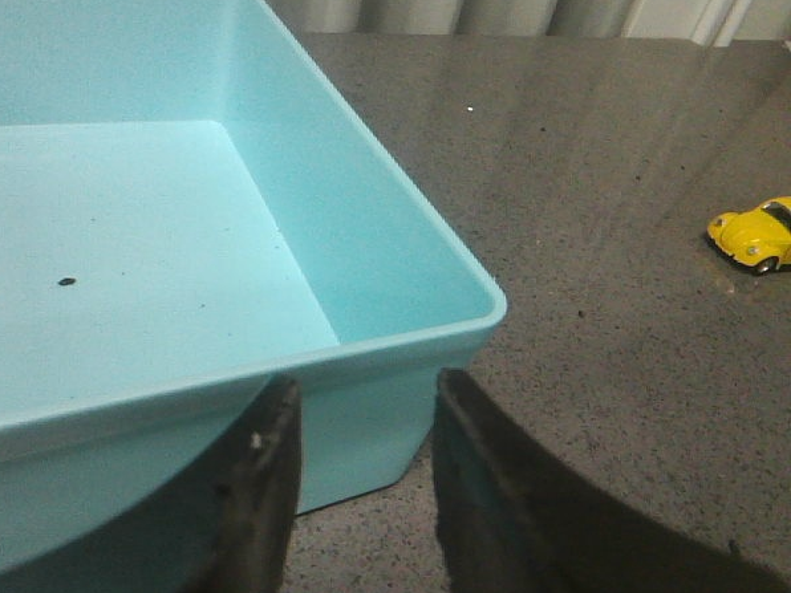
> If the arm jogs its gripper a bit to the left in the camera image, does that move it toward or away from the yellow beetle?
Away from.
> After turning this image 90 degrees to the right, is the yellow beetle in the bottom or top half?
Bottom.
